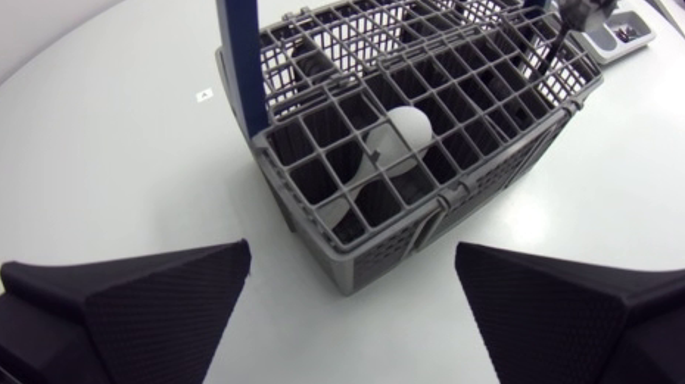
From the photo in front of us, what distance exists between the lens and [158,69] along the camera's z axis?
0.345 metres

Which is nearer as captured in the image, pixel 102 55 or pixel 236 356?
pixel 236 356

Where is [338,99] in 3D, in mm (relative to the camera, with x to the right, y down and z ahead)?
(-2, -44, 154)

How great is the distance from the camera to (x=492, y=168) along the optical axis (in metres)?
0.142

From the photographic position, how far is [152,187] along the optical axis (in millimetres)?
272

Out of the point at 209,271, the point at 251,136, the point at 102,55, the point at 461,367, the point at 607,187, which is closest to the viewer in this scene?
the point at 209,271

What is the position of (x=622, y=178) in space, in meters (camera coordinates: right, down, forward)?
(0.297, -0.007, 0.263)

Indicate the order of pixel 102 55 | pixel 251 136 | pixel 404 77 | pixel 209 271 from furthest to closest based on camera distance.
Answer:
pixel 102 55 → pixel 404 77 → pixel 251 136 → pixel 209 271

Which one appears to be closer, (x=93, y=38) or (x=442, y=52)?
(x=442, y=52)

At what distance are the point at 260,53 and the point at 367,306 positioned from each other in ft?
0.593

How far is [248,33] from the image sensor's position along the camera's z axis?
10.2 cm

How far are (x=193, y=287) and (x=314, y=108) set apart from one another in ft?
0.332

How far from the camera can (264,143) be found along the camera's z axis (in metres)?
0.143

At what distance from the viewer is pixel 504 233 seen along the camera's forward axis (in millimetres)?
246

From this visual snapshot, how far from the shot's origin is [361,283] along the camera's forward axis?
8.01 inches

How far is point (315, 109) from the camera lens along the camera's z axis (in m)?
0.152

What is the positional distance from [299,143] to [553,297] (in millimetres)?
127

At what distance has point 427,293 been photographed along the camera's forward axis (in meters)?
0.229

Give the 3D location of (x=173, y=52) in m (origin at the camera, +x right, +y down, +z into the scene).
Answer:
(-0.218, -0.173, 0.359)

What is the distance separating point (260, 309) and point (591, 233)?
0.288 m

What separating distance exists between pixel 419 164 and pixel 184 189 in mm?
216

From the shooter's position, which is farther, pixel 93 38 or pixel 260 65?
pixel 93 38

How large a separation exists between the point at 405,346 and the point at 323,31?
0.214 meters
